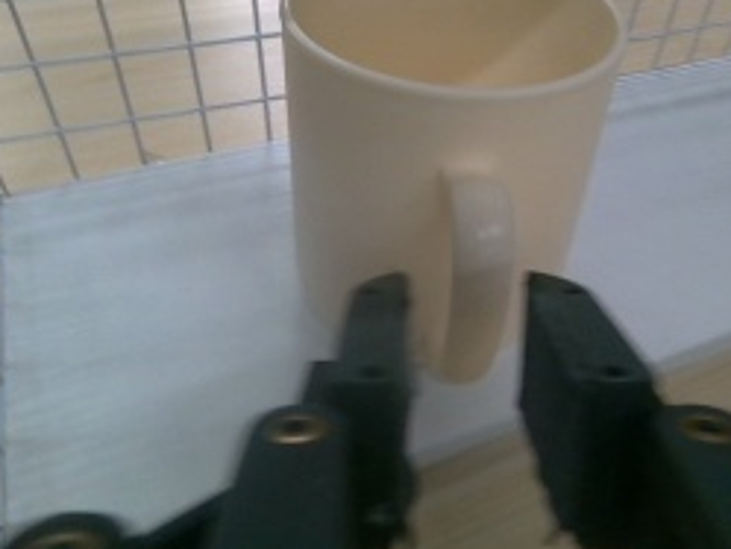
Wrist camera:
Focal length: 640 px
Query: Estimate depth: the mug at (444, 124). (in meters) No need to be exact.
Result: It's 0.11 m away.
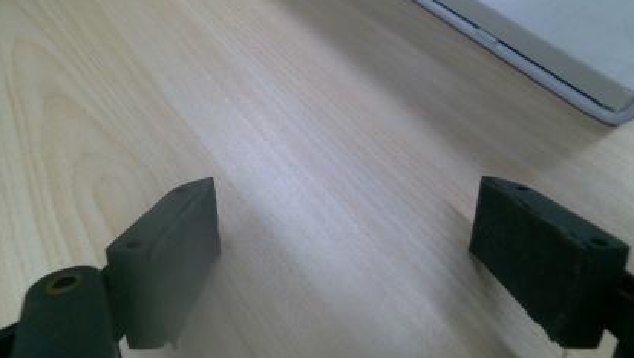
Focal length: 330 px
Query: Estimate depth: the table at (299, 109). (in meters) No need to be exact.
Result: It's 0.13 m away.
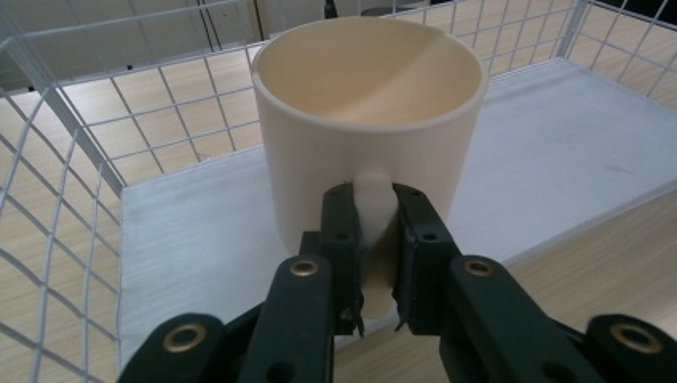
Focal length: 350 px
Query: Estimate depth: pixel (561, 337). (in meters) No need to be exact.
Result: It's 0.05 m away.
